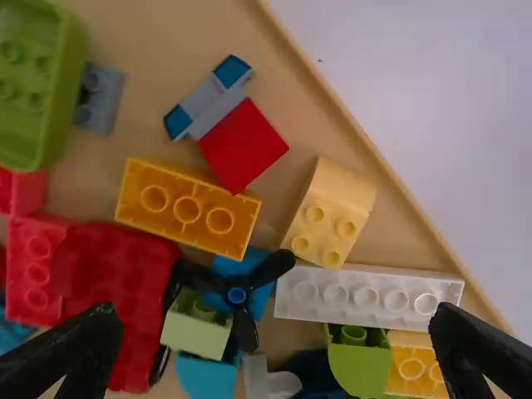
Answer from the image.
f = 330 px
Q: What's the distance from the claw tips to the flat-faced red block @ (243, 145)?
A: Around 8 cm to the flat-faced red block @ (243, 145).
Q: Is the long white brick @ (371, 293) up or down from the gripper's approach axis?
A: In the gripper frame, the vertical direction toward the long white brick @ (371, 293) is down.
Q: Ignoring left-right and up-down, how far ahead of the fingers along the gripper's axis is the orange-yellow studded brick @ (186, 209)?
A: Around 7 cm forward.
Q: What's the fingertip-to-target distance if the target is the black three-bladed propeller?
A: Roughly 7 cm.
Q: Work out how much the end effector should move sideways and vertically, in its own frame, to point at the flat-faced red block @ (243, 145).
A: The in-plane displacement from the gripper axis to the flat-faced red block @ (243, 145) amounts to 1 cm left and 3 cm up.
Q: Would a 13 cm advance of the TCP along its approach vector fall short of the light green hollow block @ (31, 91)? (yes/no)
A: No
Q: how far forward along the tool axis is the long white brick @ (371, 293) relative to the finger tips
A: Around 6 cm to go.
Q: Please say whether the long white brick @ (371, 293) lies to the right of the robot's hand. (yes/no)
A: Yes
